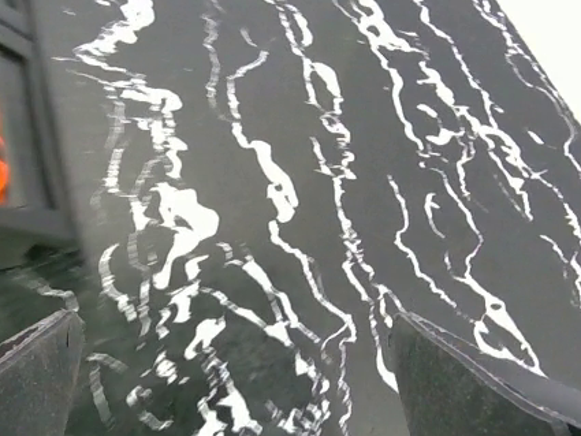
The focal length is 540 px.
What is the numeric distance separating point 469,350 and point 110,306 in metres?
0.181

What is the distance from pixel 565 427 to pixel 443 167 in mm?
262

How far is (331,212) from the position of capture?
0.295 metres

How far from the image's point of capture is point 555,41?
397 millimetres

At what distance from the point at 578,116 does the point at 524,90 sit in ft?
0.124

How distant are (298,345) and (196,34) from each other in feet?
0.665

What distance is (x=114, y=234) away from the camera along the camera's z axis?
0.264 m

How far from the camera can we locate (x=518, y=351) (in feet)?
0.910

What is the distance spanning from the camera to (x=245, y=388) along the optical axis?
0.241 meters

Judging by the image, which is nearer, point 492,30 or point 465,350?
point 465,350

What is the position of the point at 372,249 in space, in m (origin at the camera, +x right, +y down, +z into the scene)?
(0.043, 0.017, 0.289)

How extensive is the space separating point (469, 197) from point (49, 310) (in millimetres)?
235

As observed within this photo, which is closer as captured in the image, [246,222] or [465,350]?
[465,350]

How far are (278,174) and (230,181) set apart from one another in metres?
0.027

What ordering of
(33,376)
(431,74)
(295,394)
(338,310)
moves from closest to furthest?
(33,376), (295,394), (338,310), (431,74)

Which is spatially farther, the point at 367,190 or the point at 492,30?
the point at 492,30

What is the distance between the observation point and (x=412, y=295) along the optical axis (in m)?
0.281

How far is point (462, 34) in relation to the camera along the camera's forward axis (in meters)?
0.381

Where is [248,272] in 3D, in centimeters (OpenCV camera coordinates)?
(-2.2, 2.8, 26.9)

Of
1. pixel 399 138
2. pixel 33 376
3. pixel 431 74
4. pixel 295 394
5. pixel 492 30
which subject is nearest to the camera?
pixel 33 376

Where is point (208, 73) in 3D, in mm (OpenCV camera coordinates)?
(-50, -86, 324)

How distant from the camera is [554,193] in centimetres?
33.1

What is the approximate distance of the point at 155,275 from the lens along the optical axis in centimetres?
25.8
